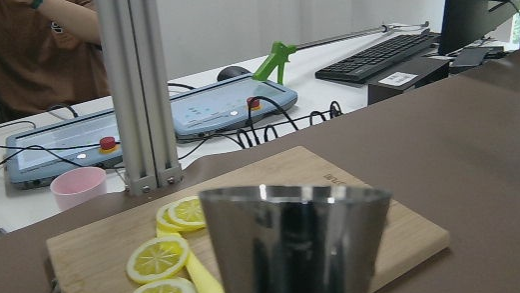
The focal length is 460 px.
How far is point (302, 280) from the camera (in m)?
0.127
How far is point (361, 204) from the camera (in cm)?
12.6
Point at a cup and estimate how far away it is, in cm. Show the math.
Pixel: (295, 248)
Opposite edges: (218, 264), (373, 264)
Span in pixels = 373 - 218 = 155 px
Physical span ≈ 4.5 cm
Distance from the camera = focal length × physical span / span in pixels = 460 × 4.5 / 155 = 13.4 cm
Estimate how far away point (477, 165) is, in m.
0.579
